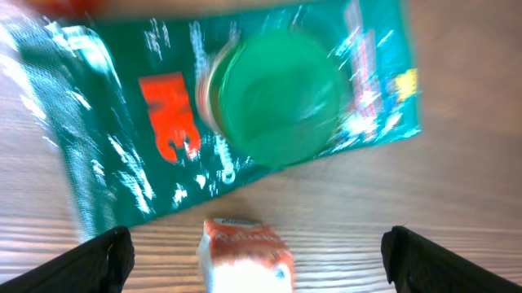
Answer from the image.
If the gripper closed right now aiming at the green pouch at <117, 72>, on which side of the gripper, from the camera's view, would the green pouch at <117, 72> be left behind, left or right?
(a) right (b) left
b
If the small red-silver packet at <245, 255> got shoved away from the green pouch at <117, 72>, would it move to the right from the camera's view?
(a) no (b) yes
b
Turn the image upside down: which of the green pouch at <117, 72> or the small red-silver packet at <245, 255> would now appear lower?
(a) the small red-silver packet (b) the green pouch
b
